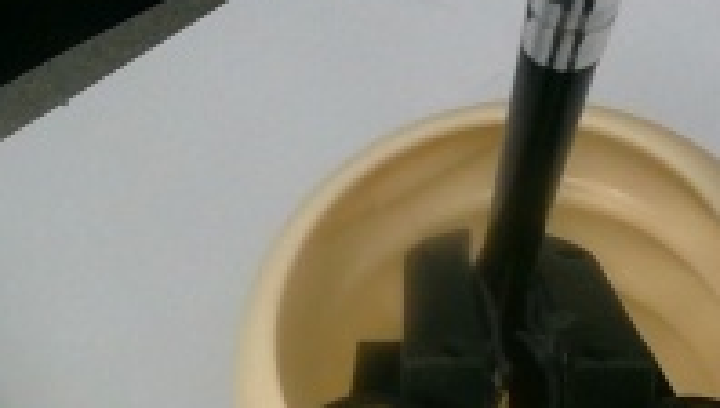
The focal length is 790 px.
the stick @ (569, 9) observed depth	72 millimeters
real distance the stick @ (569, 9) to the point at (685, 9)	244 millimeters
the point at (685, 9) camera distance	287 millimeters
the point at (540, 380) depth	80 millimeters
